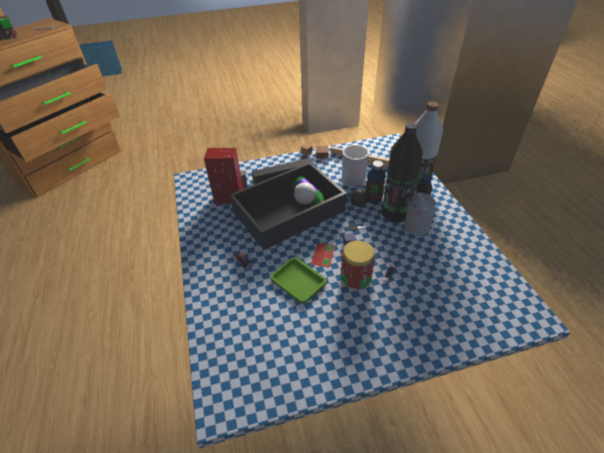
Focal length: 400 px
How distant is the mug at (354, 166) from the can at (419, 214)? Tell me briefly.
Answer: Around 0.29m.
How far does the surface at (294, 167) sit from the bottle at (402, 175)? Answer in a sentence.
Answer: My estimate is 0.41m.
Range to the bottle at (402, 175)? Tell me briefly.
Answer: Depth: 1.12m.
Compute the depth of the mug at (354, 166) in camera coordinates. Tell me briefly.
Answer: Looks like 1.32m.
